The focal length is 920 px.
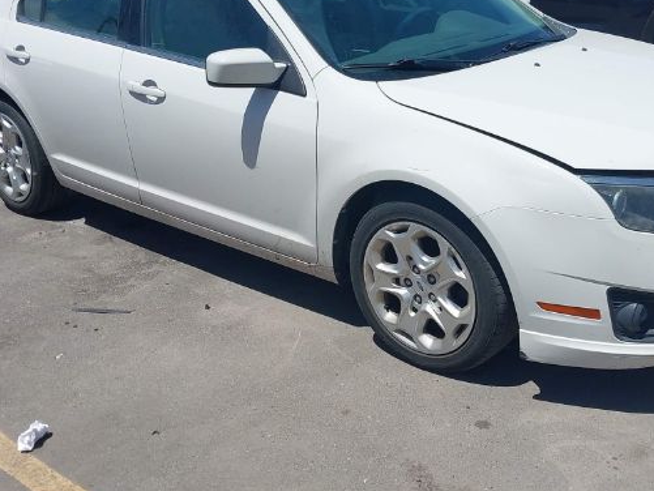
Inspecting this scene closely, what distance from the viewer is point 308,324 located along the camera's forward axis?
4.19m

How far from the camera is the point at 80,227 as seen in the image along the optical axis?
18.2 ft

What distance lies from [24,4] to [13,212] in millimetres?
1304

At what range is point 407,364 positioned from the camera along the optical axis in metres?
3.79

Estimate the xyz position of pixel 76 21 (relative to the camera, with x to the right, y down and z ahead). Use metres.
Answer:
(-1.31, -1.18, 4.88)

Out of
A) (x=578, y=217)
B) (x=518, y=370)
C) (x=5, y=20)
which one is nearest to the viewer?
(x=578, y=217)

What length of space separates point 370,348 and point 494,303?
2.61 ft

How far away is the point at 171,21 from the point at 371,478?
7.83 ft

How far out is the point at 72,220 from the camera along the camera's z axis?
5.66 meters

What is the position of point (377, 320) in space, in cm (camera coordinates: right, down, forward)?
(21, 31, 377)

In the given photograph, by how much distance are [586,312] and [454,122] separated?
2.74 feet

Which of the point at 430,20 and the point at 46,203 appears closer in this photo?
the point at 430,20

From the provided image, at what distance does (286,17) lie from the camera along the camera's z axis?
3.86 metres

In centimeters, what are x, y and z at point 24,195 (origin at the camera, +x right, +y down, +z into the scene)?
(-178, -30, 558)

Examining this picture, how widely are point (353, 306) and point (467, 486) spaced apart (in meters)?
1.43

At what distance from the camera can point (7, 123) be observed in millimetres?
5435

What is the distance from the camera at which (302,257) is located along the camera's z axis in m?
3.96

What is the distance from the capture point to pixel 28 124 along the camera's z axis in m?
5.29

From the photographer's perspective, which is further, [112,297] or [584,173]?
[112,297]

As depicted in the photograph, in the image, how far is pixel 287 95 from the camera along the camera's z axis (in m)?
3.79

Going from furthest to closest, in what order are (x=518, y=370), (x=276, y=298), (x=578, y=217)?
(x=276, y=298)
(x=518, y=370)
(x=578, y=217)

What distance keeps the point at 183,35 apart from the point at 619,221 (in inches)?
89.3

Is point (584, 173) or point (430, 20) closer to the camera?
point (584, 173)
